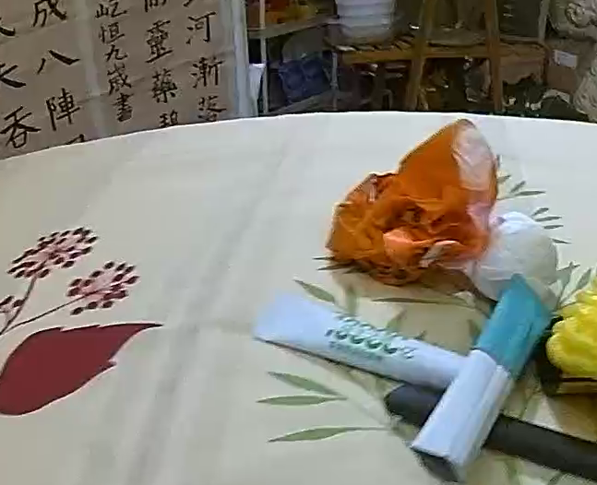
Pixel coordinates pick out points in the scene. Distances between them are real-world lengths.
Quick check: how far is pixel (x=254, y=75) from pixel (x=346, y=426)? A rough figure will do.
Roughly 1164 mm

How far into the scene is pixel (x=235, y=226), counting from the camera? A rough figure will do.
Roughly 318 mm

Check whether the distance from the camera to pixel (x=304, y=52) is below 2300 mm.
Yes

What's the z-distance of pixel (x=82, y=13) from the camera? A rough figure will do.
Roughly 954 mm

